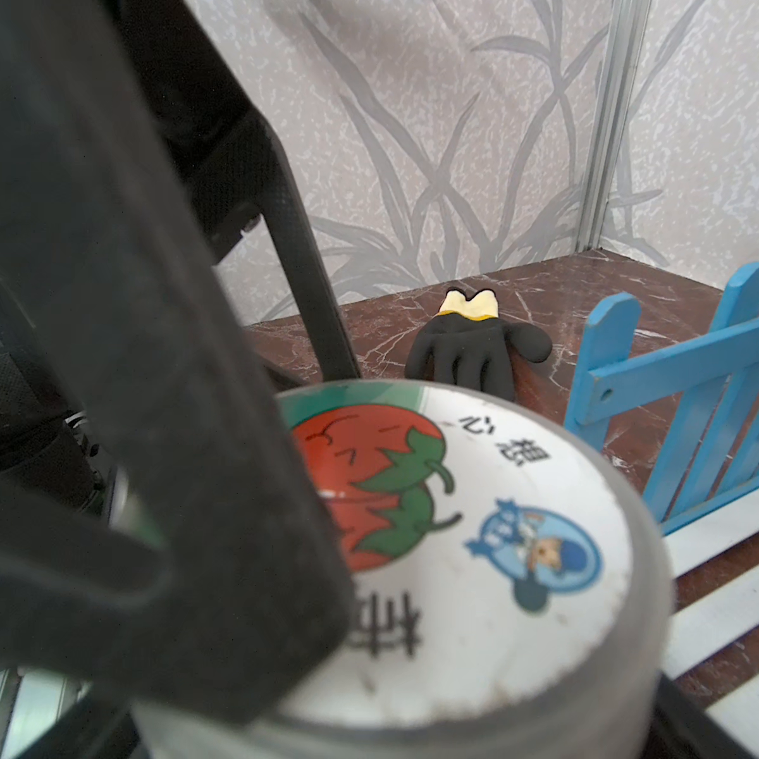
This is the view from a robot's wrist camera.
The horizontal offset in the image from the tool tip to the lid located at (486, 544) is 0.014 metres to the right.
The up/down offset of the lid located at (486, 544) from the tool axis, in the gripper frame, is 0.042 metres up.
